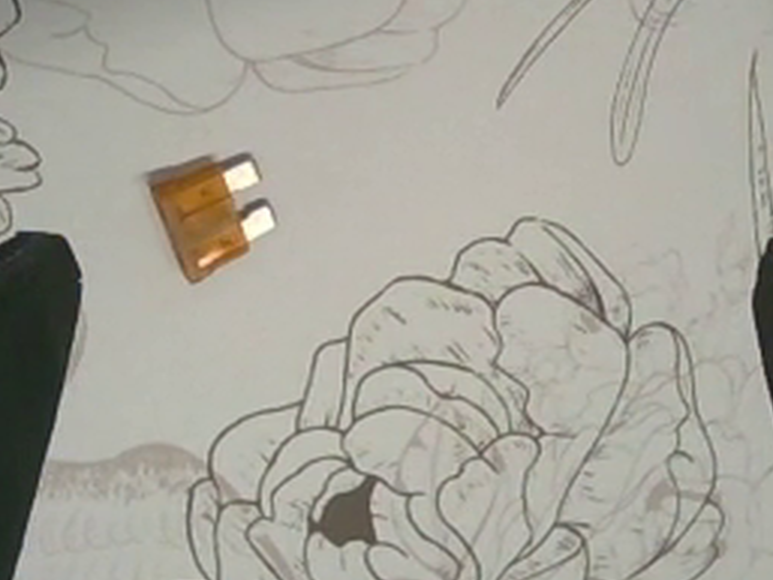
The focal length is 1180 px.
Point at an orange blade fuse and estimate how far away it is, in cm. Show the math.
Position in the image: (215, 214)
Edges: (197, 159), (228, 259)
Span in the image = sqrt((228 - 197)**2 + (259 - 159)**2) = 105 px
Physical span ~ 2.0 cm
Depth = focal length * physical span / span in the image = 1180 * 2.0 / 105 = 22.5 cm
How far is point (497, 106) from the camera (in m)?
0.233
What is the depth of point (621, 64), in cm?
24.3
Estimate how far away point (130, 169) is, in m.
0.204
